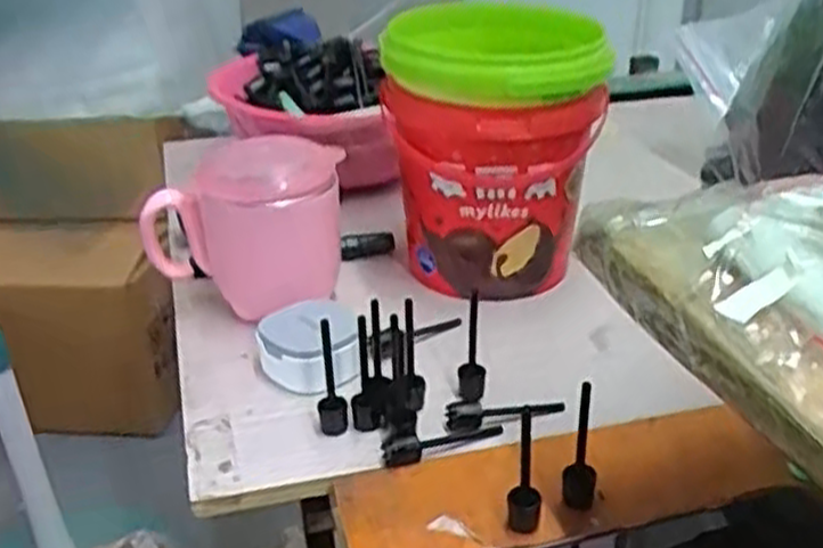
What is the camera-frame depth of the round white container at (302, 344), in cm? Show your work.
Edge pixels: (256, 343), (358, 343)
True size parallel to the image plane ≈ 5.5 cm
Apparent size = 358 - 256 = 102 px
Focal length ≈ 910 px
Distance = focal length * true size / apparent size = 910 * 5.5 / 102 = 49.1 cm
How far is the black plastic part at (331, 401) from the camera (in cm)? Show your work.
Edge pixels: (326, 319), (334, 436)
True size parallel to the image plane ≈ 5.7 cm
Apparent size = sqrt((334 - 326)^2 + (436 - 319)^2) = 117 px
Distance = focal length * true size / apparent size = 910 * 5.7 / 117 = 44.3 cm
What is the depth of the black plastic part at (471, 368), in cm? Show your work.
Edge pixels: (473, 291), (472, 403)
True size parallel to the image plane ≈ 5.7 cm
Apparent size = sqrt((473 - 472)^2 + (403 - 291)^2) = 112 px
Distance = focal length * true size / apparent size = 910 * 5.7 / 112 = 46.3 cm
